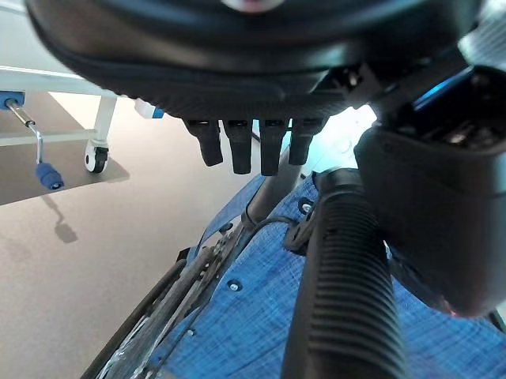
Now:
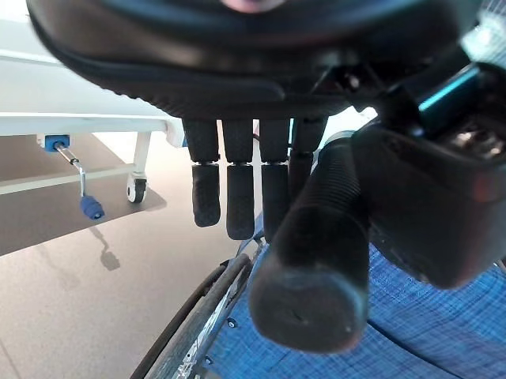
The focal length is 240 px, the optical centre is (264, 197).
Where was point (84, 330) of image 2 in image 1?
[38, 304]
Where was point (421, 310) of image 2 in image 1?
hidden
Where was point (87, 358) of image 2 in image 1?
[42, 332]
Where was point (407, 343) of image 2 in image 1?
hidden
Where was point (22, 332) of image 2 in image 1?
out of view
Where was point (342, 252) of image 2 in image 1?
on the gripper
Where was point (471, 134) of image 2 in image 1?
on the gripper
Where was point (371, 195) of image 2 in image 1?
on the gripper
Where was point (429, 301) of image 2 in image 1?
hidden
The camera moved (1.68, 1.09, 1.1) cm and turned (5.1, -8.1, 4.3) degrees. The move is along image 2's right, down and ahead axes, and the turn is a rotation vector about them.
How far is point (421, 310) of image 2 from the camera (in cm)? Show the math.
In image 1: hidden, so can't triangulate
Estimated depth ≈ 27.0 cm
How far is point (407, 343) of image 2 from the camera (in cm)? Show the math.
In image 1: hidden, so can't triangulate
Estimated depth ≈ 28.5 cm
